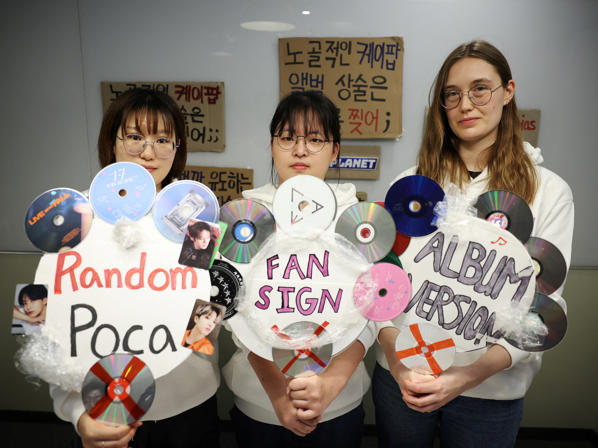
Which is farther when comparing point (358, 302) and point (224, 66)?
point (224, 66)

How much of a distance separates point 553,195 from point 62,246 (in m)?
1.00

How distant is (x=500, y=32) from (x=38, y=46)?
74.7 inches

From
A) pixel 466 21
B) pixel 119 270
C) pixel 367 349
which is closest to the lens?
pixel 119 270

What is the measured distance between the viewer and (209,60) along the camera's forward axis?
153 cm

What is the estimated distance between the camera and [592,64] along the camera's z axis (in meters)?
1.49

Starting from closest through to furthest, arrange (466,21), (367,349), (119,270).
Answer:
1. (119,270)
2. (367,349)
3. (466,21)

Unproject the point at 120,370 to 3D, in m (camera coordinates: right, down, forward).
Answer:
(-0.30, 0.25, 0.62)

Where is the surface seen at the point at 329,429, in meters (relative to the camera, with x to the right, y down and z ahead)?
(0.07, 0.51, 0.91)

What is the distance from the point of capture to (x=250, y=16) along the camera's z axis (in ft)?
4.92

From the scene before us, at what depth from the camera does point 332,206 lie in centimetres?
67

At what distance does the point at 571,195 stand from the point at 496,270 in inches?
12.7

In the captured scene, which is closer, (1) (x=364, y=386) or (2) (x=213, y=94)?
(1) (x=364, y=386)

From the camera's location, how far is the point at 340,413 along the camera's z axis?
0.92 meters

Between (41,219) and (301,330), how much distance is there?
493 mm

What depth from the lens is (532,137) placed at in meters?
1.54

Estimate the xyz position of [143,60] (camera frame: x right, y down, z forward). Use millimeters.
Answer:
(-646, -683, 1525)

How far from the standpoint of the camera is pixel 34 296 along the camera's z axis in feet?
2.07

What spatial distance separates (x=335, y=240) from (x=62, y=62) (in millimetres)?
1545

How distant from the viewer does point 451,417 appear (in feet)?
3.00

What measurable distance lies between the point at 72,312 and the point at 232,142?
3.55ft

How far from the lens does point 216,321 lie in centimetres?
64
